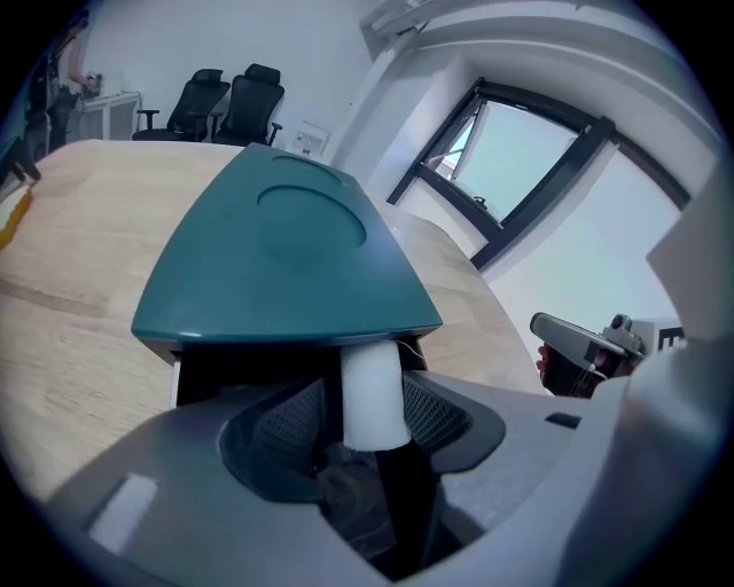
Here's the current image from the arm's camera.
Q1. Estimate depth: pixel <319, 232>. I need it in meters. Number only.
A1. 0.101

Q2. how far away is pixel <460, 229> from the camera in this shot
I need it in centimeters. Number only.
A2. 97.8

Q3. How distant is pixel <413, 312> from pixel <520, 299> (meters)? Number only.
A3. 0.982

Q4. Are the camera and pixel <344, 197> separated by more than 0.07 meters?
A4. Yes

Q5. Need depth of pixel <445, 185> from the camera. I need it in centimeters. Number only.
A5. 100.0

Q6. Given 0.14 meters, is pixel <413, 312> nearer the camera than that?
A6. Yes

